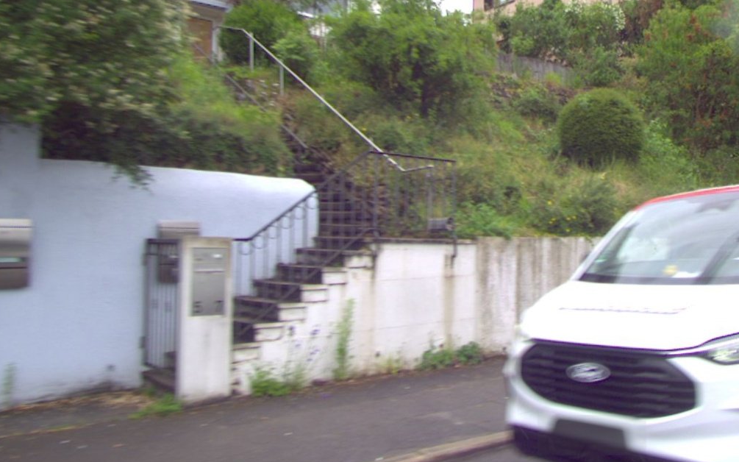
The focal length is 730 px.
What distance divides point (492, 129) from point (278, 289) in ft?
20.1

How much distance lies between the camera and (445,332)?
8.44 meters

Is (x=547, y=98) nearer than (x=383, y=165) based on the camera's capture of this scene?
No

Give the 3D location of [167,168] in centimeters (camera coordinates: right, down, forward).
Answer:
(-211, -63, 791)

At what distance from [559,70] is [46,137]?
12729 mm

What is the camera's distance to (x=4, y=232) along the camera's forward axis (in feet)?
22.6

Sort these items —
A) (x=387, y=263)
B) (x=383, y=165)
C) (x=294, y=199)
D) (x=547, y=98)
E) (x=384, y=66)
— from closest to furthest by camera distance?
1. (x=387, y=263)
2. (x=294, y=199)
3. (x=383, y=165)
4. (x=384, y=66)
5. (x=547, y=98)

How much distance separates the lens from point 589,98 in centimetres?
1223

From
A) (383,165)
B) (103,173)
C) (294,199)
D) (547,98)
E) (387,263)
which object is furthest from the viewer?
(547,98)

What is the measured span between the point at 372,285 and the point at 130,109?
291cm

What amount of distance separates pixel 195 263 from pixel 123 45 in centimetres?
197

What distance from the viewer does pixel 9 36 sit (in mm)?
5927

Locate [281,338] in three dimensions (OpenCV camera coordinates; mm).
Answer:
(-848, 1021, 7300)

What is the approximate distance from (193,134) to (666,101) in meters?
11.3

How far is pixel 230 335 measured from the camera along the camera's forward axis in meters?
6.90

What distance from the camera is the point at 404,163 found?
968 cm

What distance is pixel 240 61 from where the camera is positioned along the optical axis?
45.8 ft

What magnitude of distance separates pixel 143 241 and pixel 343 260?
203cm

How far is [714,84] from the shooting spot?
43.5 ft

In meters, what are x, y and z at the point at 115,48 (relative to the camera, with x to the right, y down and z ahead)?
(-2.29, -1.60, 6.86)

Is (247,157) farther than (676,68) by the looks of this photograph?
No

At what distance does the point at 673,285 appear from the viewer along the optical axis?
430 centimetres

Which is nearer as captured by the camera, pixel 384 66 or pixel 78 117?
pixel 78 117
